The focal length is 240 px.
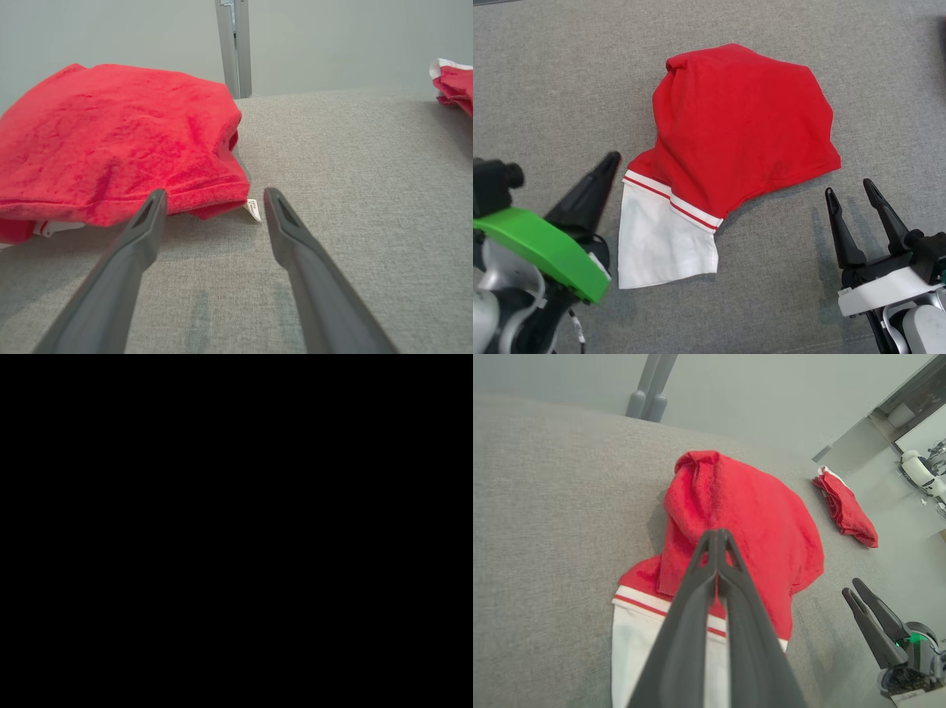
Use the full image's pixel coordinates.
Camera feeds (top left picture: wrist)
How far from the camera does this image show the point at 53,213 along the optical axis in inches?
5.00

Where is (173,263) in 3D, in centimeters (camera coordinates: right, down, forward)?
(-4.4, 6.0, 16.4)

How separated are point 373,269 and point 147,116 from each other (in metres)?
0.173

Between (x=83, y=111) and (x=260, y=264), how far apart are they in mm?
156

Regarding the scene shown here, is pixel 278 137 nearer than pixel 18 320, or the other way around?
pixel 18 320

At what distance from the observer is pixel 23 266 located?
168mm

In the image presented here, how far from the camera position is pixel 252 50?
63.4 cm

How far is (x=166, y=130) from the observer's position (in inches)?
6.23

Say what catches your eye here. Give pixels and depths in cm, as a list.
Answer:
- small white label [253,208]: 19.1 cm

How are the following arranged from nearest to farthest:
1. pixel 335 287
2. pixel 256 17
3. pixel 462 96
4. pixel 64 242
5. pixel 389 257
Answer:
pixel 335 287 < pixel 389 257 < pixel 64 242 < pixel 462 96 < pixel 256 17

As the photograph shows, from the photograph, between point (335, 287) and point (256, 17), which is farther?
point (256, 17)

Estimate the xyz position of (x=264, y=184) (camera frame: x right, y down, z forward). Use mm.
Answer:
(24, 7, 213)

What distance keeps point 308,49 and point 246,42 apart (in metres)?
0.155

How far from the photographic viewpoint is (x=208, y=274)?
0.157 metres

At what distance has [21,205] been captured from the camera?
0.119m

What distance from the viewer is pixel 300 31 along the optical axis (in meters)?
0.607

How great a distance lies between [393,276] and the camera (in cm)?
15.2
